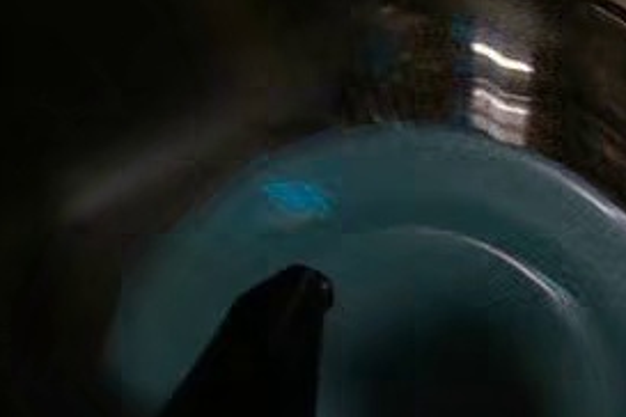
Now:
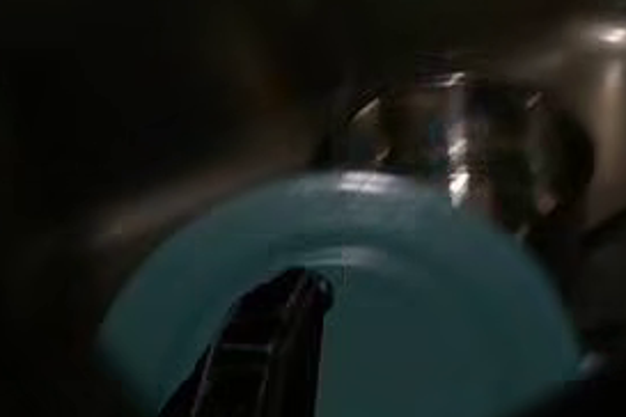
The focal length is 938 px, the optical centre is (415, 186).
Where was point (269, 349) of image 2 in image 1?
on the gripper
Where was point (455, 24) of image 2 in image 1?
out of view
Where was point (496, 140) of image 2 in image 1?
[556, 59]
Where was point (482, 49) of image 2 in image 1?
out of view
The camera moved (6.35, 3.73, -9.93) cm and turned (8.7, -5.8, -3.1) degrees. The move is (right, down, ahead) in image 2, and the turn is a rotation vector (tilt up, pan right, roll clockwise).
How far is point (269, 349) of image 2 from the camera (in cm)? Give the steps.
Same point in image 1: it moves with the camera, so can't triangulate
Estimated depth ≈ 9.7 cm
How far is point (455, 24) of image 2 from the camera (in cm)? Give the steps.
Same point in image 1: out of view, so can't triangulate
Estimated depth ≈ 60.3 cm
